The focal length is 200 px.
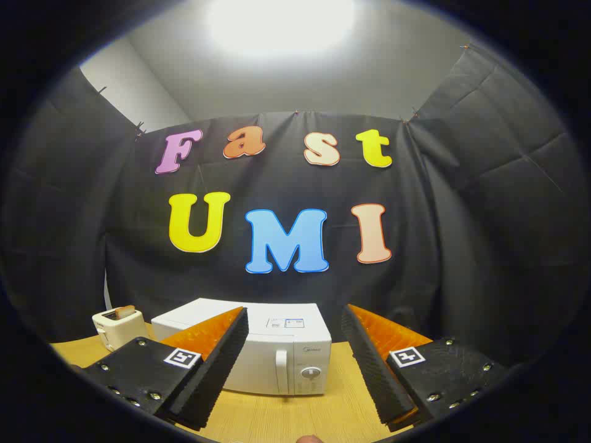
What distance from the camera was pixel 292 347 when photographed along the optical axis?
29.3 cm

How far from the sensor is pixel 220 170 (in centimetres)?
92.3

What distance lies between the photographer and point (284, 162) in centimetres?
91.8

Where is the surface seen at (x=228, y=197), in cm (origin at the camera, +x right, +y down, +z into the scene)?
(-30.5, -12.8, 87.5)

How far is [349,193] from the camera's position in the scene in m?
0.867

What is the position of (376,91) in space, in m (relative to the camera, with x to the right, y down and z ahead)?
(0.884, -1.667, 1.653)

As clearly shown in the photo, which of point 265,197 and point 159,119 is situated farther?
point 159,119

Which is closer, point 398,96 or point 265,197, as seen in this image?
point 265,197

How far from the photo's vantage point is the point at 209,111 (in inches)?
83.14

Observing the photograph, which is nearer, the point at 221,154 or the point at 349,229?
the point at 349,229

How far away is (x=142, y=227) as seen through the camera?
80.2cm

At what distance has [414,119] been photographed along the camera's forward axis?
0.876 m

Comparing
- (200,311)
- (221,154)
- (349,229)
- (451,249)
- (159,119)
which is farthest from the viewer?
(159,119)

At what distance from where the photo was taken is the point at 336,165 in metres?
0.917

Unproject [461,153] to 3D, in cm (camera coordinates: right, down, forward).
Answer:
(68.3, -33.5, 57.4)

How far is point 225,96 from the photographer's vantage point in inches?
74.52

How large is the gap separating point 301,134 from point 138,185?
37.84 inches

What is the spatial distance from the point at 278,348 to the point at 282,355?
1.8cm

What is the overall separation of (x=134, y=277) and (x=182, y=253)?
338mm

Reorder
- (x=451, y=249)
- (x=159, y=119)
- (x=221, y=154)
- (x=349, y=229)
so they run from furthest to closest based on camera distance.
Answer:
(x=159, y=119) → (x=221, y=154) → (x=349, y=229) → (x=451, y=249)

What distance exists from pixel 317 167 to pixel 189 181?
634mm

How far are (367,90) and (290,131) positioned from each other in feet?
5.058

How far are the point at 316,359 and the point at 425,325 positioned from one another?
60.0cm
